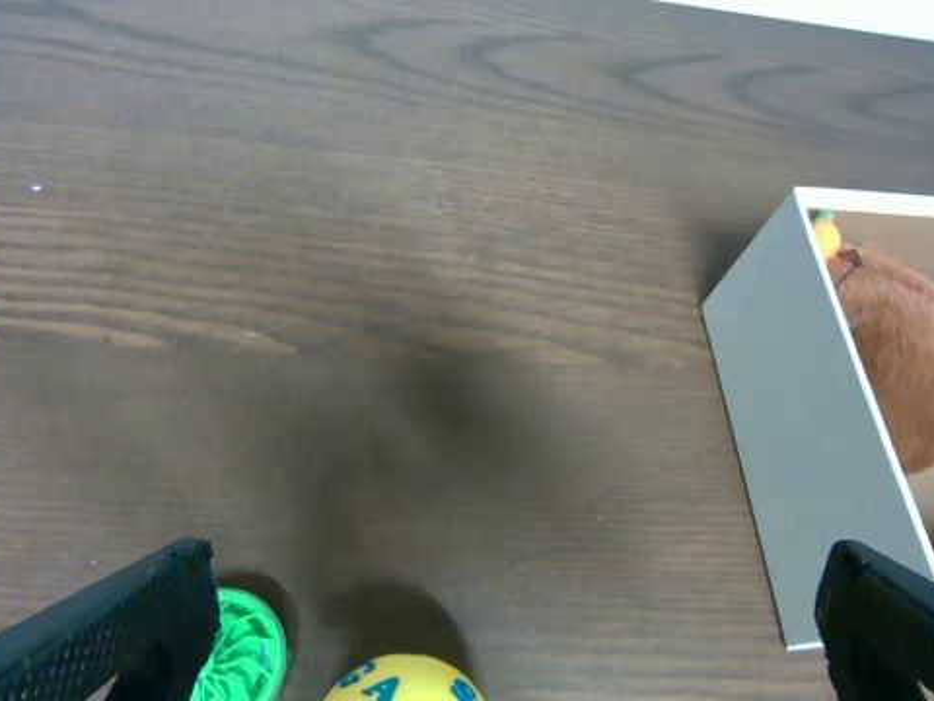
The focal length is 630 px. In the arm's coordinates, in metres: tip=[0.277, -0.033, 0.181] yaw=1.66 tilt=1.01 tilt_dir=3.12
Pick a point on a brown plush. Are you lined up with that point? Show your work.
Brown plush: pixel (921, 341)
Where the gripper would land if lowered vertically: (430, 660)
Error right in the picture ≈ 0.201 m
Error up in the picture ≈ 0.127 m
Picture right, in the arm's axes = (cos(yaw), sin(yaw)) = (cos(1.66), sin(1.66)) = (-0.089, 0.996)
Picture up, in the arm's axes = (-sin(yaw), cos(yaw)) = (-0.996, -0.089)
Move = error right × picture right + error up × picture up = 0.201 × (-0.089, 0.996) + 0.127 × (-0.996, -0.089) = (-0.144, 0.189) m
Goal = tip + move = (0.277, -0.033) + (-0.144, 0.189) = (0.133, 0.156) m
Length of the move = √((-0.144)² + 0.189²) = 0.238 m
Lined up (within 0.02 m)? 0.238 ≥ 0.02, so no
